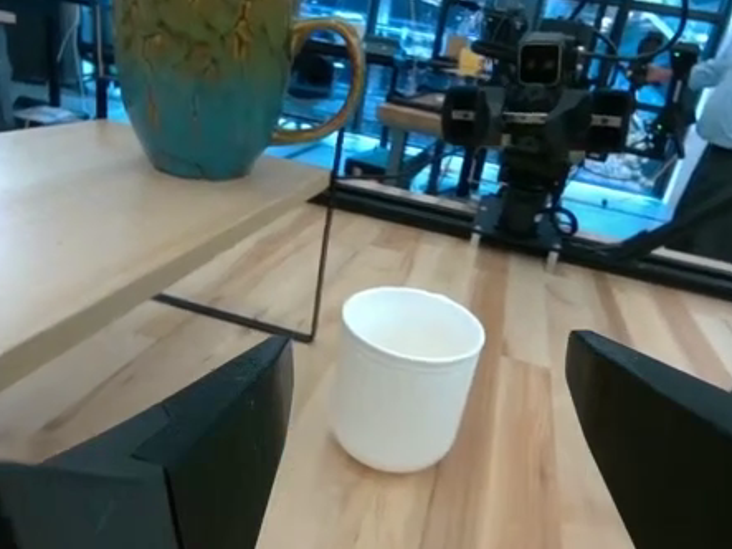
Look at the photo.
<question>How much should the hand move up or down, in its own frame, to line up with the white mug located at (407, 372), in millimetres?</question>
<answer>down: 99 millimeters</answer>
<question>Let me know the depth of the white mug located at (407, 372). (Unit: millimetres)</question>
<answer>290 millimeters</answer>
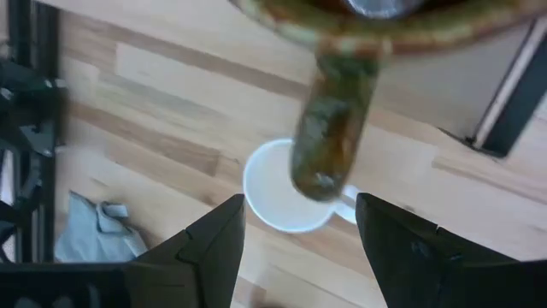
<question>How much should the hand move up or down, in its own frame, to line up with the olive-tan mug located at (343, 25), in millimetres?</question>
<answer>up: 60 millimeters</answer>
<question>Let me know the depth of the olive-tan mug located at (343, 25). (Unit: millimetres)</question>
<answer>53 millimeters</answer>
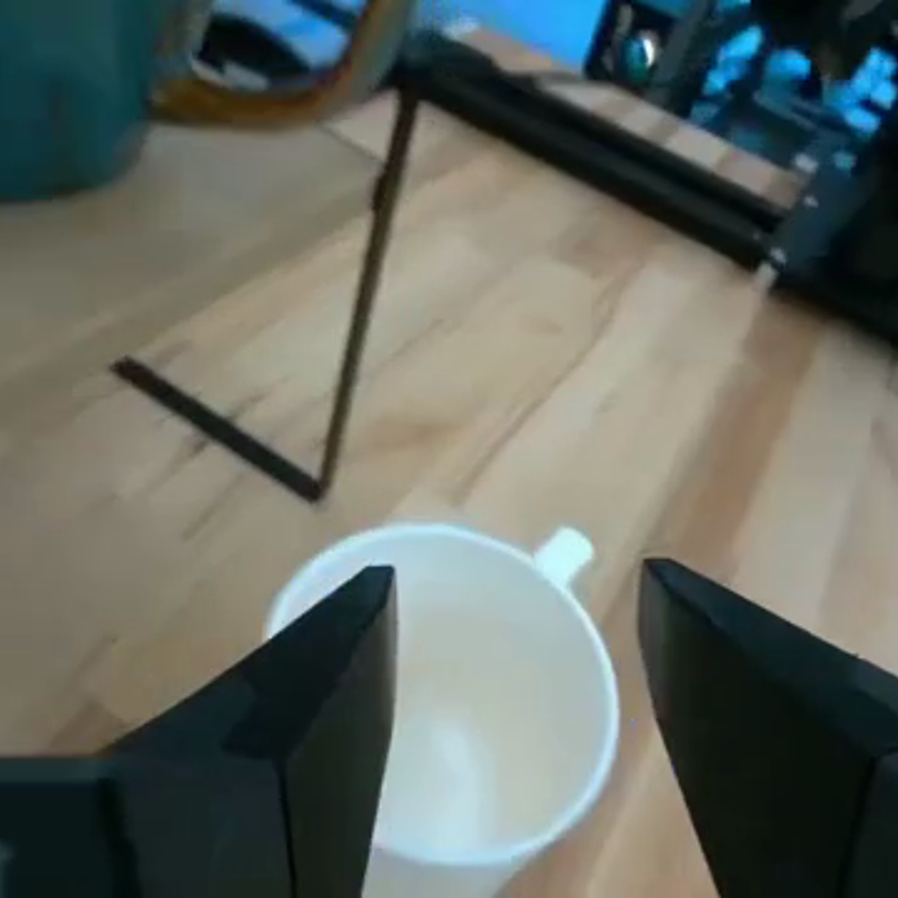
<question>How much should the hand move up or down, in its own frame, to line up with the white mug located at (445, 697), in millimetres?</question>
<answer>down: 101 millimeters</answer>
<question>Let me know the depth of the white mug located at (445, 697). (Unit: millimetres)</question>
<answer>252 millimeters</answer>
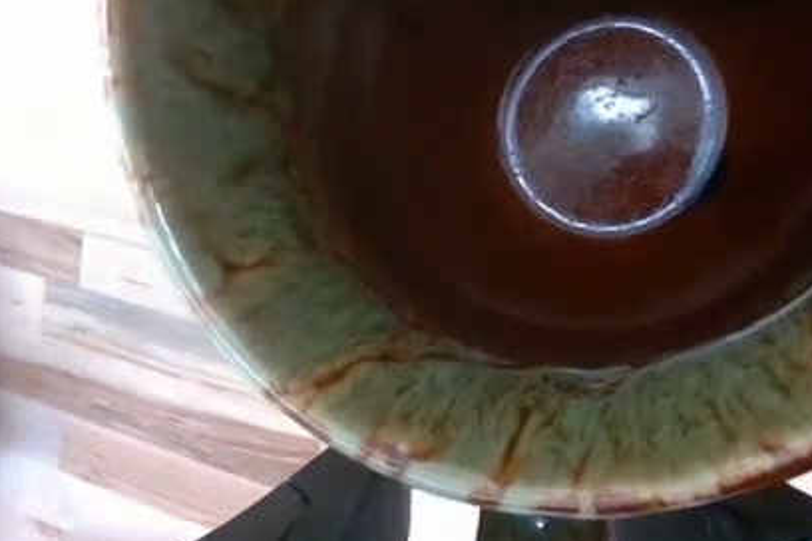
<question>How much should the hand move up or down, in its own frame, to line up with the olive-tan mug located at (401, 396), in millimetres?</question>
<answer>up: 24 millimeters</answer>
<question>Let me know the depth of the olive-tan mug located at (401, 396). (Unit: millimetres)</question>
<answer>65 millimeters</answer>
